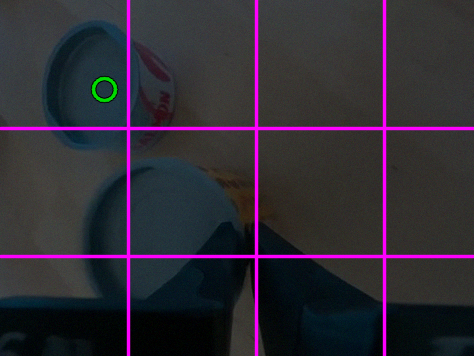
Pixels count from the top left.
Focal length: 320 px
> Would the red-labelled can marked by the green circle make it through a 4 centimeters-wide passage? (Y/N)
N
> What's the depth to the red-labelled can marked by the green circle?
roughly 14.9 centimeters
